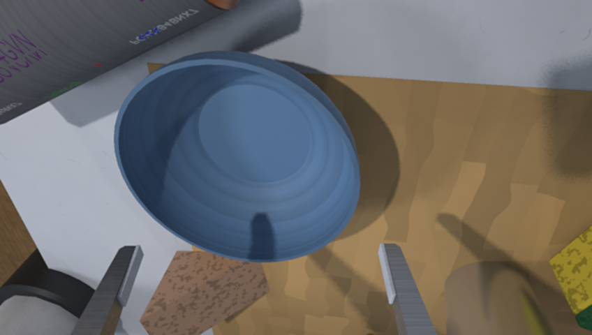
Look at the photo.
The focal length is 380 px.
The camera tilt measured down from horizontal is 52 degrees.
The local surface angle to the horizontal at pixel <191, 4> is 45 degrees.
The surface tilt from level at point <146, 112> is 62 degrees.
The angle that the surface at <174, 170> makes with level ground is 49 degrees.
